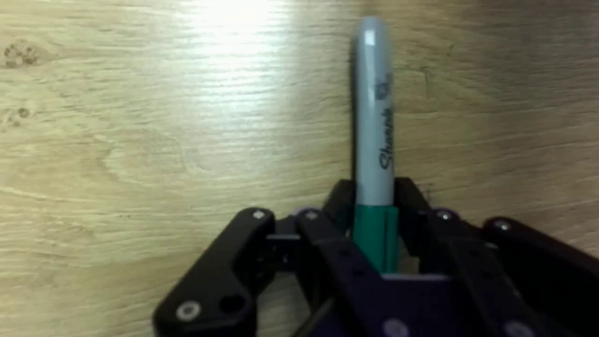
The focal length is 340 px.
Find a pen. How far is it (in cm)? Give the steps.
Position in the image: (374, 121)
Edges: (353, 145), (393, 144)
Apparent size = sqrt((393 - 353)**2 + (145 - 144)**2) = 40 px
Real size ~ 1.8 cm
Depth = focal length * real size / apparent size = 340 * 1.8 / 40 = 15.3 cm
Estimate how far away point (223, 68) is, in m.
0.167
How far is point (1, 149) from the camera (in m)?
0.154
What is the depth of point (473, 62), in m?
0.186
